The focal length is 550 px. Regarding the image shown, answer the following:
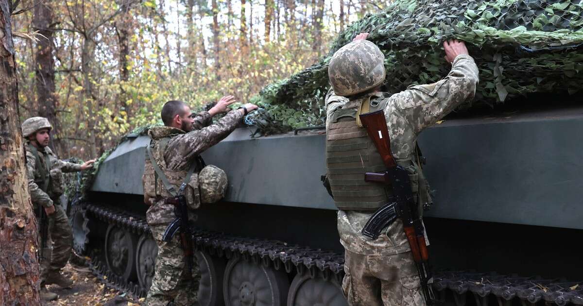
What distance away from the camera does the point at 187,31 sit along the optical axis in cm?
1845

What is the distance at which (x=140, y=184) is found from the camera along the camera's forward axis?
19.4 feet

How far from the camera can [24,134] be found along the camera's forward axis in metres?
6.23

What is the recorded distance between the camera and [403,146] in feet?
9.04

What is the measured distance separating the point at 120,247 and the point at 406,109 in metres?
5.12

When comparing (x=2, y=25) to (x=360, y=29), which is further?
(x=360, y=29)

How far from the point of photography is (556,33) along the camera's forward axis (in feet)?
8.47

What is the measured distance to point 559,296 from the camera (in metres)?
2.39

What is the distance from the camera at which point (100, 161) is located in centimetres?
707

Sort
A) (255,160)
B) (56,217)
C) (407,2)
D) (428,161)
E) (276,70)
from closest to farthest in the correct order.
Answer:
(428,161)
(407,2)
(255,160)
(56,217)
(276,70)

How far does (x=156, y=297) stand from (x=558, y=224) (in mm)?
3378

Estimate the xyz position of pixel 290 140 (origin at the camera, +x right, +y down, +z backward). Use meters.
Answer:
(-0.01, -0.09, -3.98)

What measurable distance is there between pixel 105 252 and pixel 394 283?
533 cm

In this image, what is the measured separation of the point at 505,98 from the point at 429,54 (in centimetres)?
47

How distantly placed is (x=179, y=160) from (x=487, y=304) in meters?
2.79

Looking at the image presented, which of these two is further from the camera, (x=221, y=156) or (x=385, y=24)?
(x=221, y=156)

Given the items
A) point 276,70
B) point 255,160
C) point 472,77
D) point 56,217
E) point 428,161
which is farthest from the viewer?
point 276,70

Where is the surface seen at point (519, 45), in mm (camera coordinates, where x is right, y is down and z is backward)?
(1110, -524, -2654)

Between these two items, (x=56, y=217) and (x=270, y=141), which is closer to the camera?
(x=270, y=141)

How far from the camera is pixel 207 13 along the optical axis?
62.0 ft

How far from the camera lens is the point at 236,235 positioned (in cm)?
502

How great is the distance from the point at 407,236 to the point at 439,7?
1.41 meters

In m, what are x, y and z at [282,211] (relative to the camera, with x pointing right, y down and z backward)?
(-0.07, 0.48, -4.49)
